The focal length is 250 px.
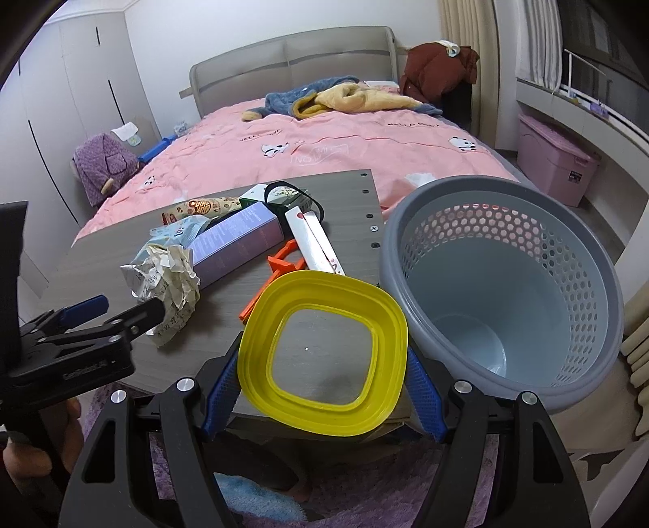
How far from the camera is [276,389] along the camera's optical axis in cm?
9.9

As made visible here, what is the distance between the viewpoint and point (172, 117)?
1.96 meters

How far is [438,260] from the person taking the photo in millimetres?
314

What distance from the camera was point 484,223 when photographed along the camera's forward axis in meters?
0.28

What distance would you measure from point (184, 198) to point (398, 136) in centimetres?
58.6

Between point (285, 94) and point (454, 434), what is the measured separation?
144.0cm

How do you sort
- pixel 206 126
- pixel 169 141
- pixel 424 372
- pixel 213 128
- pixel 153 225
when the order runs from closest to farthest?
pixel 424 372 < pixel 153 225 < pixel 213 128 < pixel 206 126 < pixel 169 141

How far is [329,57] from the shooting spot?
5.045 feet

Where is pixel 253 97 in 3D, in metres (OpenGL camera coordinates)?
(-0.644, 1.580, -1.780)

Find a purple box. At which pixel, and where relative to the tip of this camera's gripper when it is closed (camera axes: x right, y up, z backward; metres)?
[235, 244], offset (-0.085, 0.063, -0.094)

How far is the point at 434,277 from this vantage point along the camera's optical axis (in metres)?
0.33

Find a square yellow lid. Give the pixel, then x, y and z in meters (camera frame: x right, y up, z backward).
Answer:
(280, 301), at (-0.020, -0.013, -0.113)

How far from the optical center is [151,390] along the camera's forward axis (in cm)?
16.1

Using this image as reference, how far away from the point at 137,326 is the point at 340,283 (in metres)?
0.13

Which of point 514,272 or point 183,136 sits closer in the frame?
point 514,272

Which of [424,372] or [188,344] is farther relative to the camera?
[188,344]

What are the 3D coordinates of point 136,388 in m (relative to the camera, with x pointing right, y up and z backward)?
(-0.175, -0.108, -0.163)

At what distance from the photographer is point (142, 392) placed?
0.531 ft

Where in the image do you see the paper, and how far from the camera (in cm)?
(170, 280), 17.3 cm

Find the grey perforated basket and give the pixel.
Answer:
[568,264]

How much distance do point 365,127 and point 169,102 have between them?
259.8cm
